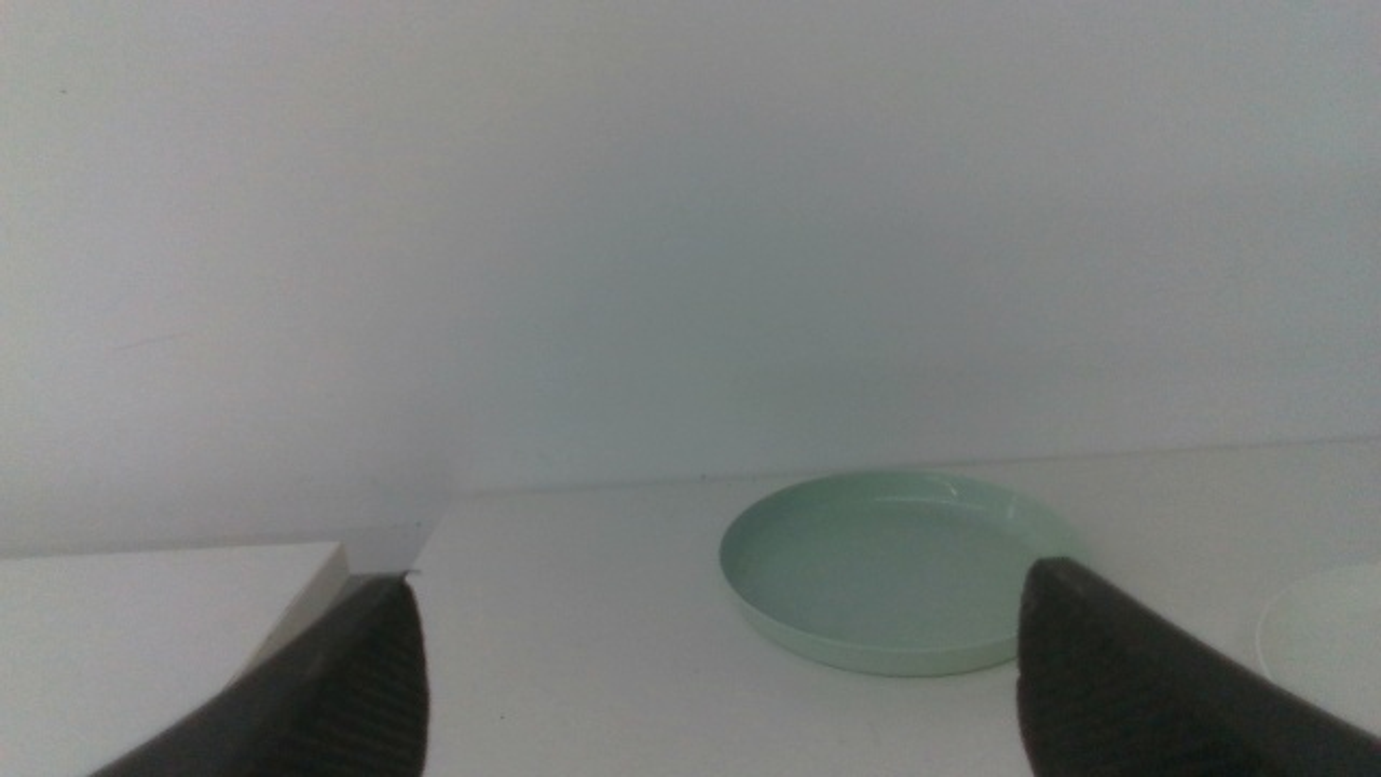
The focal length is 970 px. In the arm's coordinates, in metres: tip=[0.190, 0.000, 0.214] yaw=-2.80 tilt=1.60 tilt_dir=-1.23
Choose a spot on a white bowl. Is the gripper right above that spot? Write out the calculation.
White bowl: at (1338, 629)
Spot straight below the gripper: below the image
Gap right in the image ≈ 0.271 m
Gap up in the image ≈ 0.264 m
Image right, in the arm's axes = (cos(yaw), sin(yaw)) = (cos(-2.80), sin(-2.80)) = (-0.942, -0.335)
Image up, in the arm's axes = (-sin(yaw), cos(yaw)) = (0.335, -0.942)
Move = gap right × image right + gap up × image up = 0.271 × (-0.942, -0.335) + 0.264 × (0.335, -0.942) = (-0.167, -0.339) m
Goal = tip + move = (0.190, 0.000) + (-0.167, -0.339) = (0.023, -0.339) m
Length of the move = √((-0.167)² + (-0.339)²) = 0.378 m
Lined up (within 0.02 m)? 0.378 ≥ 0.02, so no
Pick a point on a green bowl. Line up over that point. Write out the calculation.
Green bowl: at (896, 570)
Spot straight below the gripper: below the image
Gap right in the image ≈ 0.093 m
Gap up in the image ≈ 0.347 m
Image right, in the arm's axes = (cos(yaw), sin(yaw)) = (cos(-2.80), sin(-2.80)) = (-0.942, -0.335)
Image up, in the arm's axes = (-sin(yaw), cos(yaw)) = (0.335, -0.942)
Move = gap right × image right + gap up × image up = 0.093 × (-0.942, -0.335) + 0.347 × (0.335, -0.942) = (0.029, -0.358) m
Goal = tip + move = (0.190, 0.000) + (0.029, -0.358) = (0.219, -0.358) m
Length of the move = √(0.029² + (-0.358)²) = 0.359 m
Lined up before the move (within 0.02 m)? 0.359 ≥ 0.02, so no
